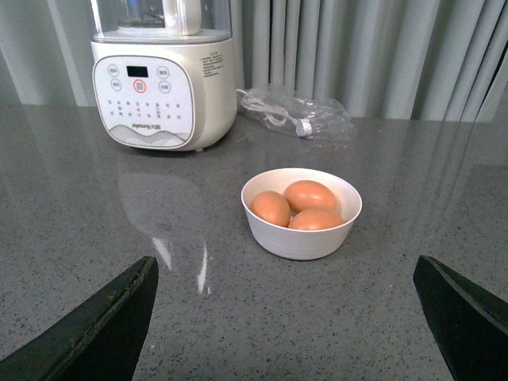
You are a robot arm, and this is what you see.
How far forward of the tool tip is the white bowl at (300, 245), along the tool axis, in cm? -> around 14.3 cm
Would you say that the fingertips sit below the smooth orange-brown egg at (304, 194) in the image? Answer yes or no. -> yes
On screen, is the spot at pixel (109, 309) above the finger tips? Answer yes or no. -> no
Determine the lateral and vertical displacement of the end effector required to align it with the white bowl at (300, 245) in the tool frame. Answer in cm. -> 3.2 cm to the right, 10.9 cm down
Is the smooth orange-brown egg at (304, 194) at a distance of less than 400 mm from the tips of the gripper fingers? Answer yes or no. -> yes
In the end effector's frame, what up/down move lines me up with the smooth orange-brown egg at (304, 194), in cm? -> 9.8 cm down
